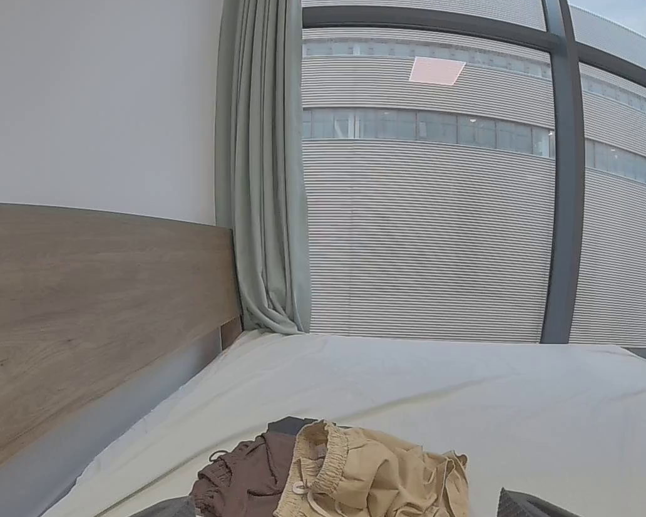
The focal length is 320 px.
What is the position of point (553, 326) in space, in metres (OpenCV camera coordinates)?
(1.179, 0.294, 1.409)

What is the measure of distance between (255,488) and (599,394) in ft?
3.439

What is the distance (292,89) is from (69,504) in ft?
5.074

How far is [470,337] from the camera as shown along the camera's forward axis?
1.518 metres

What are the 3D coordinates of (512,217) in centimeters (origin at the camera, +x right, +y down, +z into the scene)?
(93.8, -23.9, 150.5)

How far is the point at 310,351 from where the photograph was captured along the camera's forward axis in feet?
3.881

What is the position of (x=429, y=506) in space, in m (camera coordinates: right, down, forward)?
(0.149, 0.337, 0.349)

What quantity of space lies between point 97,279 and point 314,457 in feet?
1.887

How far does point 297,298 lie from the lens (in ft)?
4.712

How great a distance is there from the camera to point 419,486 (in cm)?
38.9

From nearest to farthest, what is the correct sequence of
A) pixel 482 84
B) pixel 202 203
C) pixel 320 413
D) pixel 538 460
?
pixel 538 460, pixel 320 413, pixel 202 203, pixel 482 84

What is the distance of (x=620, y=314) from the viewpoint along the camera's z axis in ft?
4.392

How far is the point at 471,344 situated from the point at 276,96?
137.9 centimetres

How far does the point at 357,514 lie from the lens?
0.350 m

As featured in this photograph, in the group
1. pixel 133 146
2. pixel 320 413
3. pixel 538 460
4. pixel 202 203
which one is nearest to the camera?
pixel 538 460

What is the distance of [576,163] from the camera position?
4.407 feet

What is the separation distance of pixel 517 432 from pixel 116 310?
3.169 ft

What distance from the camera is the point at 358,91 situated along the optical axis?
1.538 meters

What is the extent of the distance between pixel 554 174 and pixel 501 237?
1.555 ft

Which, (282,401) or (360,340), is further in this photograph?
(360,340)

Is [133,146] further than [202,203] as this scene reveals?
No

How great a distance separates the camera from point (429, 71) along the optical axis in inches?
59.67
